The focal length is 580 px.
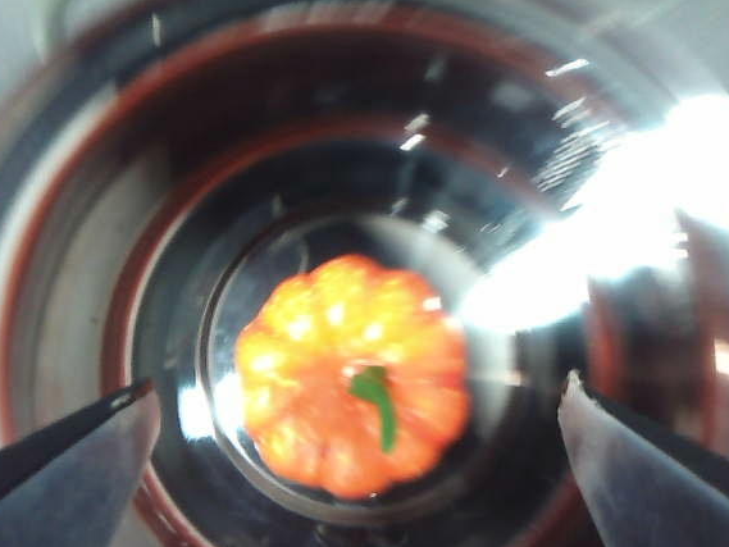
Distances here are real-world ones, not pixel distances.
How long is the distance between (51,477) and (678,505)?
98 millimetres

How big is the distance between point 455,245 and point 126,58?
0.145m

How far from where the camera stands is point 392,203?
0.247 m

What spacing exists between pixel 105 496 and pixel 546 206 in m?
0.177

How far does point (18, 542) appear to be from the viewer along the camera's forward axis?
82mm

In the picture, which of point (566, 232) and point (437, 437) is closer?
point (437, 437)

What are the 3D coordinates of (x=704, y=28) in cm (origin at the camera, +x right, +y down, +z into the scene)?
(18.7, -13.5, 32.2)

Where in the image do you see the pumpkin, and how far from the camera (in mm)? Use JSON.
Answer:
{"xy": [351, 375], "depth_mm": 192}

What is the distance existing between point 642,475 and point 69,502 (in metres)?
0.096

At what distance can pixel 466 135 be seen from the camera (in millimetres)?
221

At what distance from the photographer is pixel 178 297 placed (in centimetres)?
23.2

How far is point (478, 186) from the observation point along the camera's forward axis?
0.765 feet

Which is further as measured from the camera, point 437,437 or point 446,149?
point 446,149

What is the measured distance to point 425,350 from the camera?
0.194 meters

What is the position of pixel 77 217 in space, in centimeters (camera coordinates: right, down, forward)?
(-9.2, -1.8, 18.5)

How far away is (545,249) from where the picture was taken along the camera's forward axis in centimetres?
23.1

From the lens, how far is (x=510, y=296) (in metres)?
0.247

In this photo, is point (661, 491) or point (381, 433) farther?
point (381, 433)
